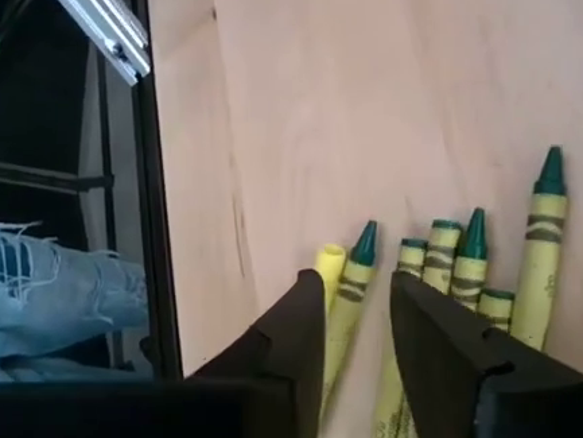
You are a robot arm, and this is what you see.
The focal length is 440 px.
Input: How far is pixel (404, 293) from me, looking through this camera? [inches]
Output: 3.5 in.
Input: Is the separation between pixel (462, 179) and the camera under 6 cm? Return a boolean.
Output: False
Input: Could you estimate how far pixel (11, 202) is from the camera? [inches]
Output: 67.9 in.
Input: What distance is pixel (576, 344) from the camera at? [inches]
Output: 4.0 in.
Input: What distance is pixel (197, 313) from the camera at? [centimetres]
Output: 19.6 cm.
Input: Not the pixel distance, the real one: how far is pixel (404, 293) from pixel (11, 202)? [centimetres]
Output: 196.1 cm.
